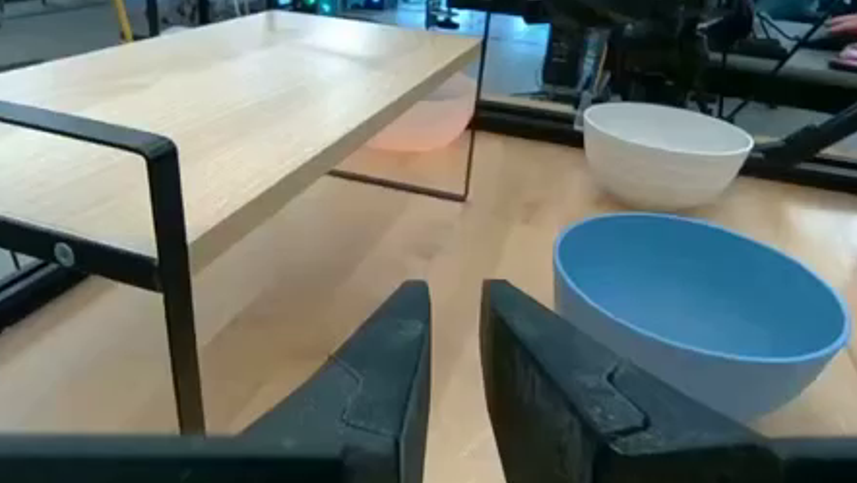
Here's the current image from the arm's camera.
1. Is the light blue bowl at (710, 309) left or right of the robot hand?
Right
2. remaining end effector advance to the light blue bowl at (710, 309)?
Around 10.1 in
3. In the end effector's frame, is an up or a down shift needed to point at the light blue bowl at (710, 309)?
Down
